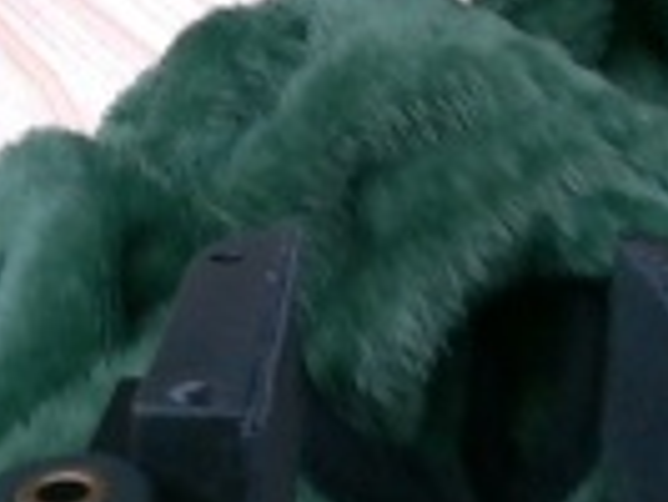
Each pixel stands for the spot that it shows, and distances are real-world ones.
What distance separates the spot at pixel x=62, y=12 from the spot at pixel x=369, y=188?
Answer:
13.8 cm
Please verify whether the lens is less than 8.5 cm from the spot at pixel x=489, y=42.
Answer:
No
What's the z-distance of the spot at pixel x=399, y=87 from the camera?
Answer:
15.8 cm
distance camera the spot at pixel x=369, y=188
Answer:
15.9 cm
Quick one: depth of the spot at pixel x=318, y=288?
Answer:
16.0 cm
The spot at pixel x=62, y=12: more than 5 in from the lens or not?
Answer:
Yes
